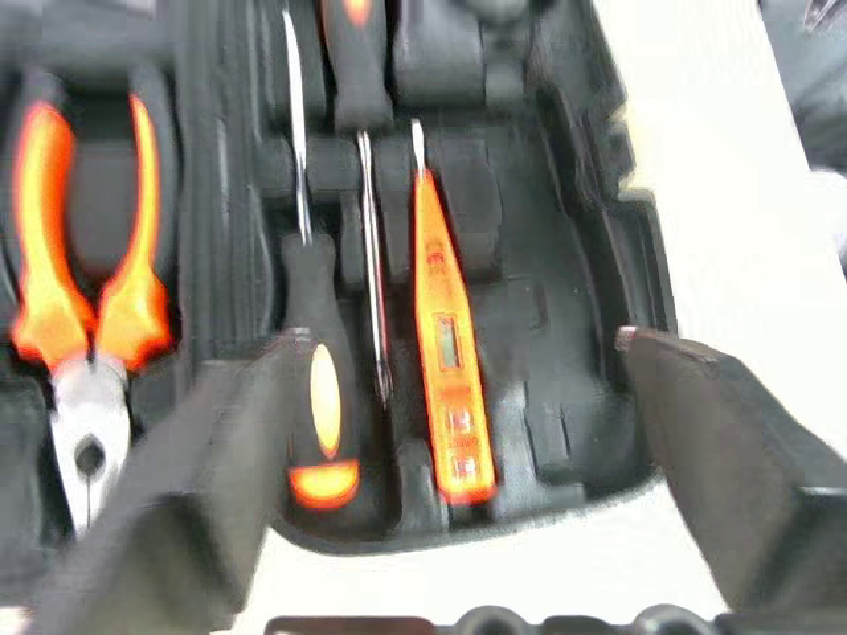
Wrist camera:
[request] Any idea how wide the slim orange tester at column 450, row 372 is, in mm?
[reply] 17 millimetres
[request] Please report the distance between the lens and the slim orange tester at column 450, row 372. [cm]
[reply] 16 centimetres
